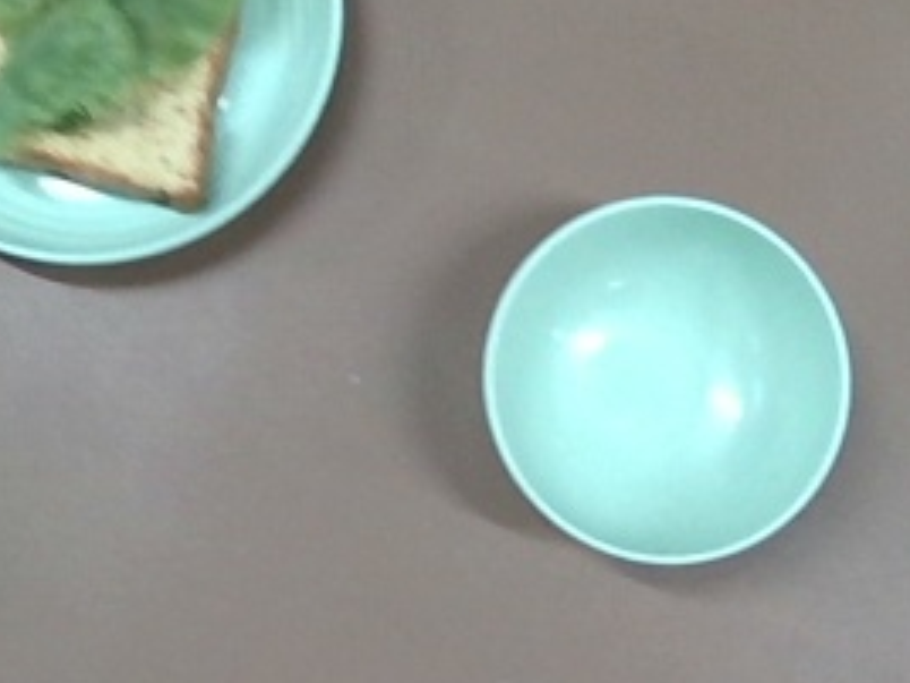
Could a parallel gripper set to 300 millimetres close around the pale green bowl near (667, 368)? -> yes
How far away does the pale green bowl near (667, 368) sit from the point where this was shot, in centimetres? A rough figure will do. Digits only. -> 53
